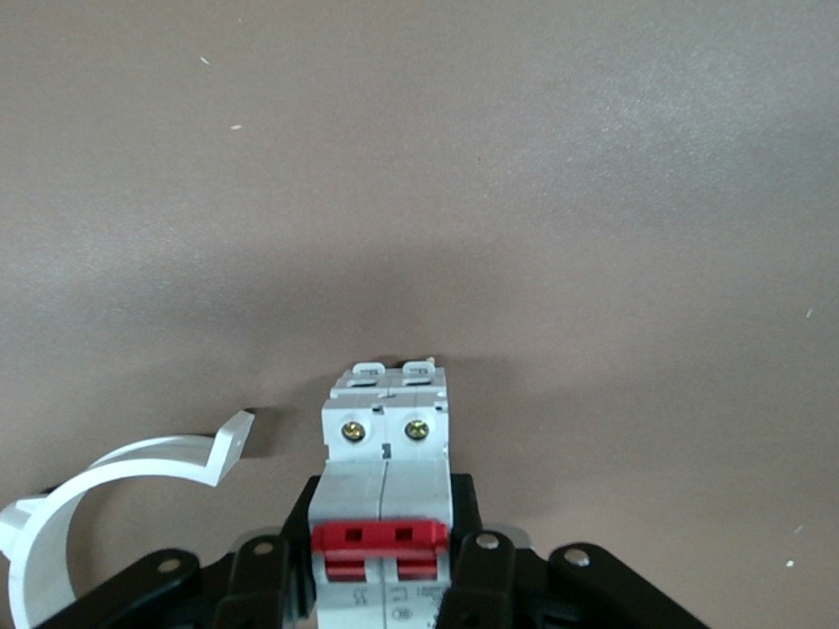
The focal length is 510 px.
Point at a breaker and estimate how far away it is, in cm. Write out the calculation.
Position in the image: (384, 485)
Edge pixels: (313, 493), (451, 493)
Size in the image = 451 - 313 = 138 px
Actual size: about 3.5 cm
Depth = focal length * actual size / size in the image = 510 * 3.5 / 138 = 12.9 cm
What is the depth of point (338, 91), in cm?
16.8
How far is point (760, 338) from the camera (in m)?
0.178
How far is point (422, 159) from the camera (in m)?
0.171
